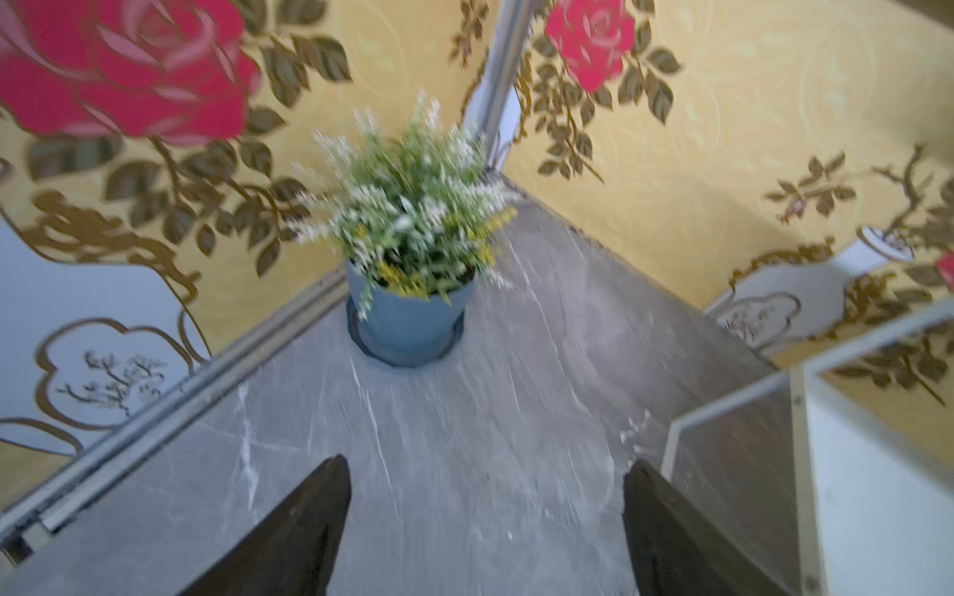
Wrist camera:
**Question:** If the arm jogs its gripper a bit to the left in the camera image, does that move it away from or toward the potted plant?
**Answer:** toward

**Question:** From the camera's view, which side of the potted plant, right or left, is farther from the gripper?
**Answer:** left

